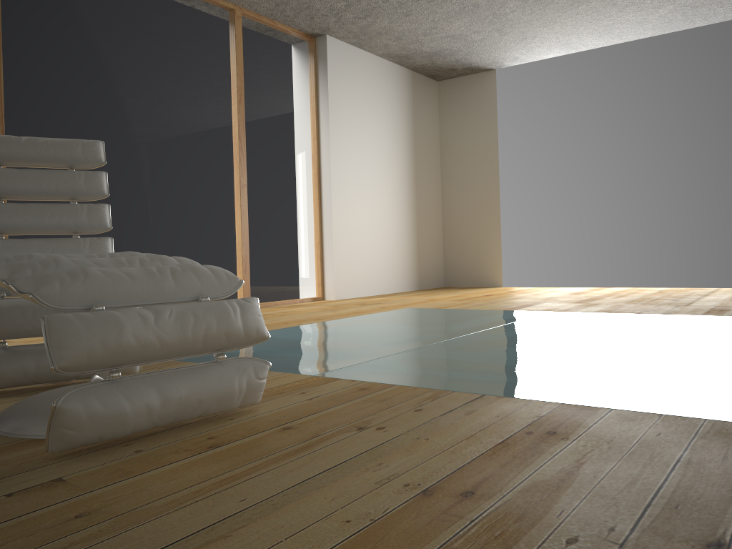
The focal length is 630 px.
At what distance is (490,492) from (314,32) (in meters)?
5.34

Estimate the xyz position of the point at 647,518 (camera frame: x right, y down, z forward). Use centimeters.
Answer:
(42, 39, 94)

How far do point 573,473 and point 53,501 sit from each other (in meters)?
0.91

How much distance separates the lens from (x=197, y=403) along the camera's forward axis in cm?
151

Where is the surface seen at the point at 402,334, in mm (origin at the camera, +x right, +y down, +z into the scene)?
(183, 398, 3204)

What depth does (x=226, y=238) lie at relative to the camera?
16.3 feet

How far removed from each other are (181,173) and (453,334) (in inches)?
99.8

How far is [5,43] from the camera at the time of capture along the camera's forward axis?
12.0 ft

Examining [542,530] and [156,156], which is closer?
[542,530]

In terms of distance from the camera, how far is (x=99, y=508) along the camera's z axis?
1045 millimetres

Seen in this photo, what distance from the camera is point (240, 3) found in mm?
5058

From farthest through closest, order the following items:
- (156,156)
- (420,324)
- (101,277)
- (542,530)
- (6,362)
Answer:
(156,156) > (420,324) > (6,362) > (101,277) > (542,530)

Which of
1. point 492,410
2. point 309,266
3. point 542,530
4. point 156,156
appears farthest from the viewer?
point 309,266

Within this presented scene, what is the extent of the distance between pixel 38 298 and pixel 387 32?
16.5 feet

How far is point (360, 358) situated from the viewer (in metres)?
2.49

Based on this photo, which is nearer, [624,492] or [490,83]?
[624,492]

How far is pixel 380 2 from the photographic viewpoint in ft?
16.8

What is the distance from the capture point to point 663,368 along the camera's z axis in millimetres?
2091

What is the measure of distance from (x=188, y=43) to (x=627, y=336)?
3.68m

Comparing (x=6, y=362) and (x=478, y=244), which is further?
(x=478, y=244)

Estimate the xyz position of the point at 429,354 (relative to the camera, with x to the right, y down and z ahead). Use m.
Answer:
(0.25, 0.40, 2.54)

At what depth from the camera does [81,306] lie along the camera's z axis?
1435 mm

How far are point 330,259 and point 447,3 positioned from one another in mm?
2416
